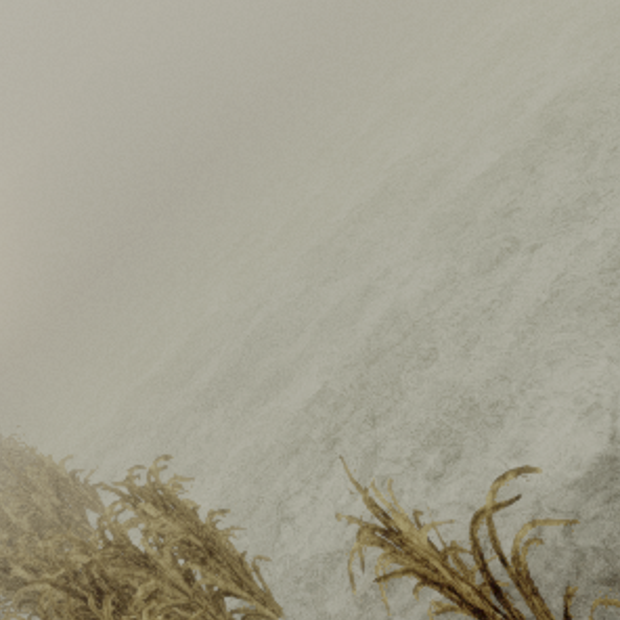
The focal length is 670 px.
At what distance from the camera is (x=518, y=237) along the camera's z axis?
8766 millimetres

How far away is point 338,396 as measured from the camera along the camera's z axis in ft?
30.3

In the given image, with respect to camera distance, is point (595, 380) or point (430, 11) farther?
point (430, 11)

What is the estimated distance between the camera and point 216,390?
13.4 m

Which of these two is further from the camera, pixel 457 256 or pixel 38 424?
pixel 38 424

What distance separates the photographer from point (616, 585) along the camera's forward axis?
4.24 meters

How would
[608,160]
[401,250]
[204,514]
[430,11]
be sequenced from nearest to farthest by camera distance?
1. [608,160]
2. [204,514]
3. [401,250]
4. [430,11]

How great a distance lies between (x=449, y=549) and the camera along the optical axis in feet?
13.9

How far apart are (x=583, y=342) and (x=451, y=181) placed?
22.0ft

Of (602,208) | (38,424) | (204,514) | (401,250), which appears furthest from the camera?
(38,424)

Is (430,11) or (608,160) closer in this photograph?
(608,160)

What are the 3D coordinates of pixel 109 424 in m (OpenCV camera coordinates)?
(-5.54, 3.16, 18.62)

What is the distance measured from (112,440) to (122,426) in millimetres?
489

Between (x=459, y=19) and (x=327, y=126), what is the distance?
8.21 metres

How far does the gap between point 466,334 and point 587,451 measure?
284cm

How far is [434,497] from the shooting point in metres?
6.19

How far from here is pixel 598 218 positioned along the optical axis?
25.2 ft
